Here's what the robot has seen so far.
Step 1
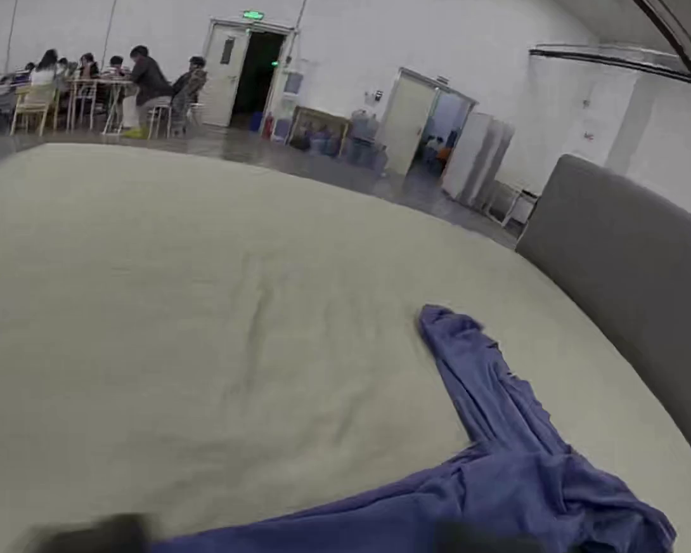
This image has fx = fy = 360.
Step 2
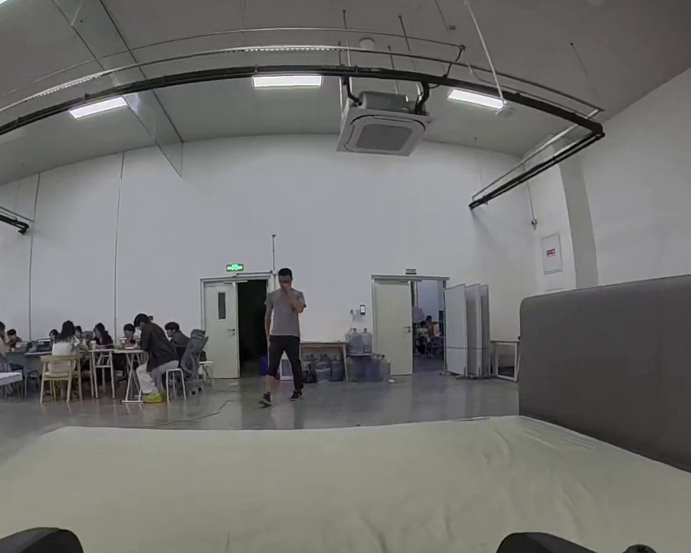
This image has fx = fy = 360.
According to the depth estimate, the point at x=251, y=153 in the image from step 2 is 767.0cm from the camera.
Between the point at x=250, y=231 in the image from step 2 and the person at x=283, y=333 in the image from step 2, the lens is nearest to the person at x=283, y=333 in the image from step 2.
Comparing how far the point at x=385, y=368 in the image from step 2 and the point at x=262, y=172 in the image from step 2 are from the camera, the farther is the point at x=262, y=172 in the image from step 2.
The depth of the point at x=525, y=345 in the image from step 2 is 142.4cm.
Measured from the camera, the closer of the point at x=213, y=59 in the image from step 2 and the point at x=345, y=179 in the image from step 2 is the point at x=213, y=59 in the image from step 2.
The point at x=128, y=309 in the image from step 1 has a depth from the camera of 35.8cm.
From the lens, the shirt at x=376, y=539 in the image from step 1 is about 21.5cm away.
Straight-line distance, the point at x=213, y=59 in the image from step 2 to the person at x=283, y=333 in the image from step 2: 452.6cm.
